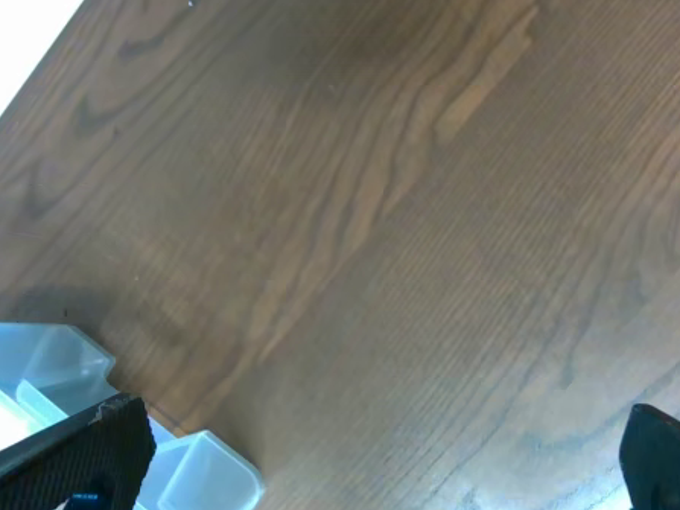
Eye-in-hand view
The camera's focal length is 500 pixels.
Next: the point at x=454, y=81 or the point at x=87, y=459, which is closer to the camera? The point at x=87, y=459.
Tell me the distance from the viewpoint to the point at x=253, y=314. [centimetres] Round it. About 41 cm.
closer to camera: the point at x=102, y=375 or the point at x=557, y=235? The point at x=557, y=235.
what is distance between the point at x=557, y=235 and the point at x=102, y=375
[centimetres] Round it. About 39 cm.
